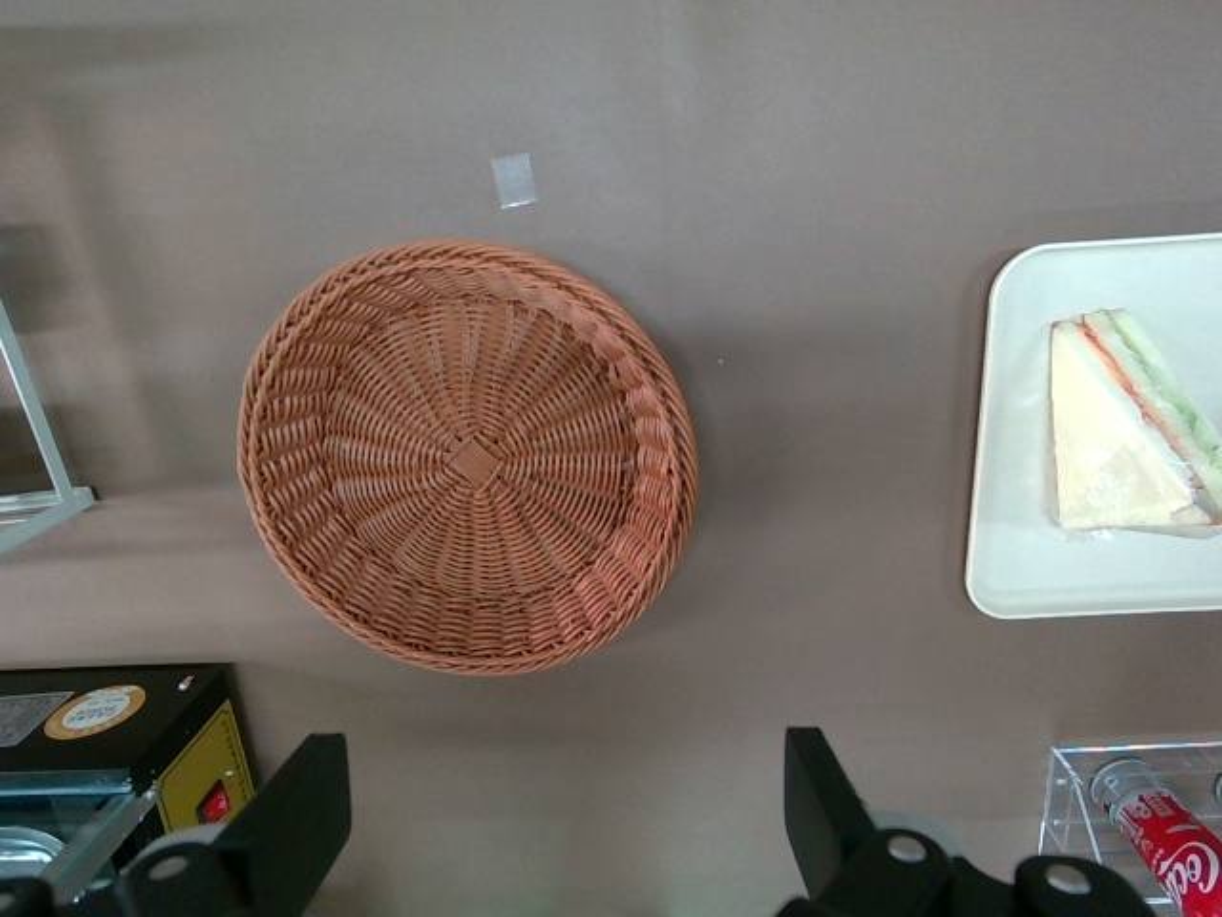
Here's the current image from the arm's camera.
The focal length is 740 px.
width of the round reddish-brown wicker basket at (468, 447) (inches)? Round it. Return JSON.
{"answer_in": 12}
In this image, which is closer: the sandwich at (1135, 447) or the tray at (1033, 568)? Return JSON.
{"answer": "sandwich"}
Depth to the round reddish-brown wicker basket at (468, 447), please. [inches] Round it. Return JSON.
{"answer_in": 20}
